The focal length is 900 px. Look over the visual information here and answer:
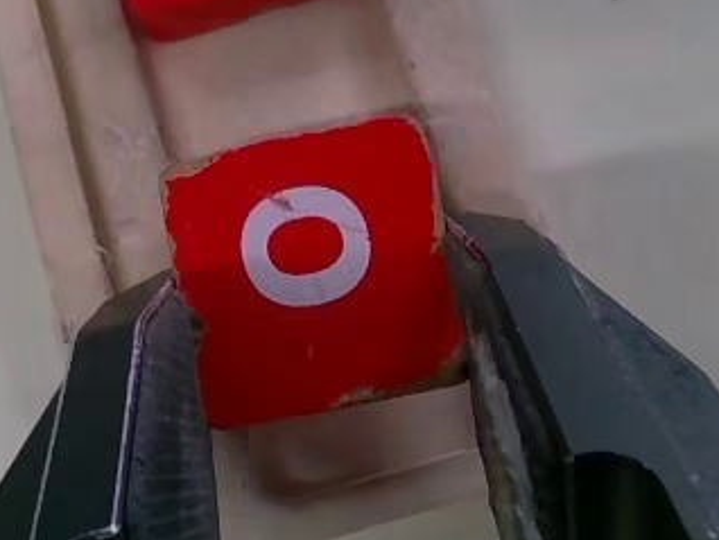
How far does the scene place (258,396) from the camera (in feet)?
0.313

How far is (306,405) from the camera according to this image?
3.78 inches

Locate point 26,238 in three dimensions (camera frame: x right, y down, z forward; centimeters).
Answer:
(-4.3, -0.4, 11.0)

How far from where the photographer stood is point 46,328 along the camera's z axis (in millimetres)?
109

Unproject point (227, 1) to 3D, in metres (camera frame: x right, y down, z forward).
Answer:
(-0.017, -0.034, 0.110)

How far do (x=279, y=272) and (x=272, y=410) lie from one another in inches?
0.58

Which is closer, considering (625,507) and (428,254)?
(625,507)

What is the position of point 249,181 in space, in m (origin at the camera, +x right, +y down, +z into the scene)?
(-0.012, -0.010, 0.097)

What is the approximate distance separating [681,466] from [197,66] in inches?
3.00

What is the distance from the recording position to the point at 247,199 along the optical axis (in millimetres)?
97

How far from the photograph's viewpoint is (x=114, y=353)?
79 mm

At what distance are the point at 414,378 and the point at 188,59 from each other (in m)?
0.051

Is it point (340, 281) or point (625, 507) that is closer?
point (625, 507)

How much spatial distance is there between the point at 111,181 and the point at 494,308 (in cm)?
5.4

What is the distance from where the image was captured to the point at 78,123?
0.111 m

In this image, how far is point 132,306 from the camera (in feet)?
0.295

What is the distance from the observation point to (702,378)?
0.072m

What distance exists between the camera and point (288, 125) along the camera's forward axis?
11.5 centimetres

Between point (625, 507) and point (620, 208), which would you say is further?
point (620, 208)

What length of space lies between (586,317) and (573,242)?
42mm
